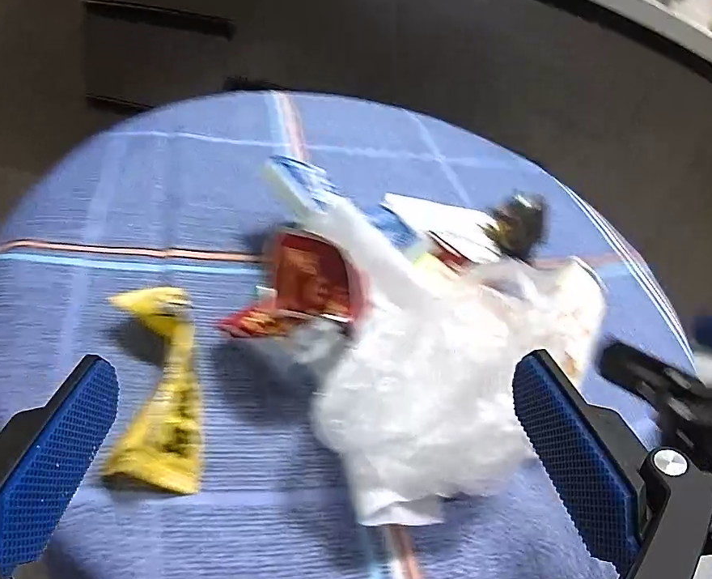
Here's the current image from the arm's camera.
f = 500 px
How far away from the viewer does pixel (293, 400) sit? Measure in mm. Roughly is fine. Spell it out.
Two hundred sixty-two millimetres.

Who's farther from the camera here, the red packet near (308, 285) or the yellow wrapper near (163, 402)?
The red packet.

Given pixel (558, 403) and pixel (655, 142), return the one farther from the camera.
Pixel (655, 142).

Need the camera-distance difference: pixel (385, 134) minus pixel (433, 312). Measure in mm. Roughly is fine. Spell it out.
Two hundred seventy-six millimetres.

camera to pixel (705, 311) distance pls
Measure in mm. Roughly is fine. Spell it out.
One thousand one hundred forty-four millimetres.

